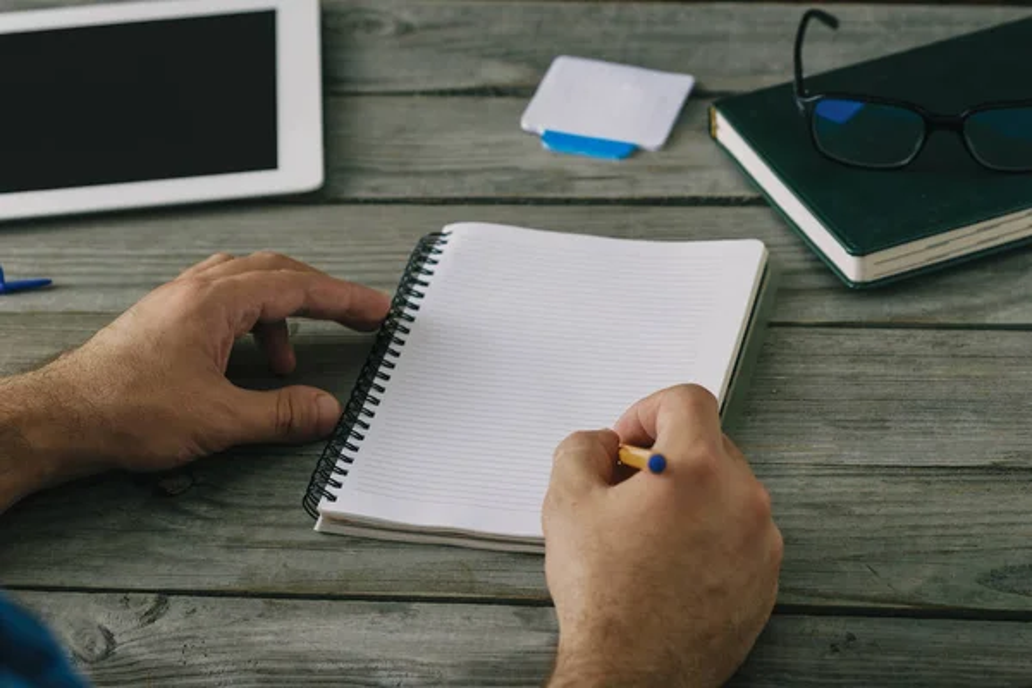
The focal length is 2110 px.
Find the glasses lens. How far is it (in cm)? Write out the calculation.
Pixel: (867, 131)
Edges: (814, 122), (921, 140)
Apparent size = √((921 − 814)² + (140 − 122)²) = 109 px
True size ≈ 5.2 cm
Distance = focal length × true size / apparent size = 2110 × 5.2 / 109 = 100.7 cm
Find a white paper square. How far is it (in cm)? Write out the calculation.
Pixel: (608, 102)
Edges: (530, 100), (683, 104)
Apparent size = √((683 − 530)² + (104 − 100)²) = 153 px
True size ≈ 7.9 cm
Distance = focal length × true size / apparent size = 2110 × 7.9 / 153 = 108.9 cm
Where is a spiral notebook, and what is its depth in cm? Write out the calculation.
Pixel: (522, 372)
Edges: (305, 503), (755, 241)
Apparent size = √((755 − 305)² + (503 − 241)²) = 521 px
True size ≈ 22.8 cm
Distance = focal length × true size / apparent size = 2110 × 22.8 / 521 = 92.3 cm
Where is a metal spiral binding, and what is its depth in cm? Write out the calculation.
Pixel: (374, 374)
Edges: (312, 515), (439, 233)
Apparent size = √((439 − 312)² + (515 − 233)²) = 309 px
True size ≈ 13.6 cm
Distance = focal length × true size / apparent size = 2110 × 13.6 / 309 = 92.9 cm
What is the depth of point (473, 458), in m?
0.887
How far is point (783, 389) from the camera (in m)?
0.926
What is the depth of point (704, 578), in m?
0.813
